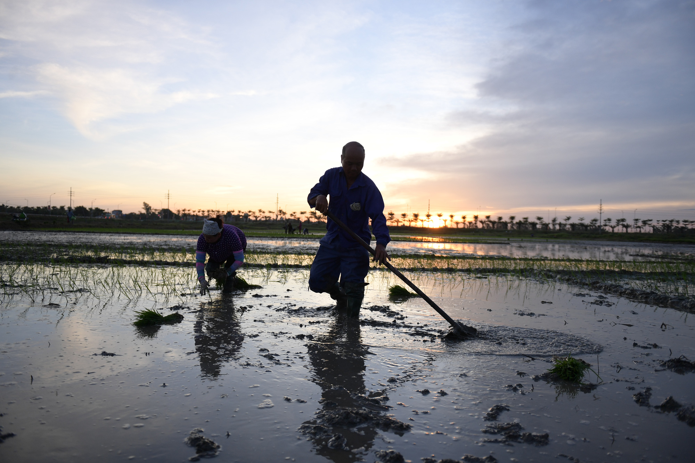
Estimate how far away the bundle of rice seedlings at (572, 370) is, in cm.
252.1
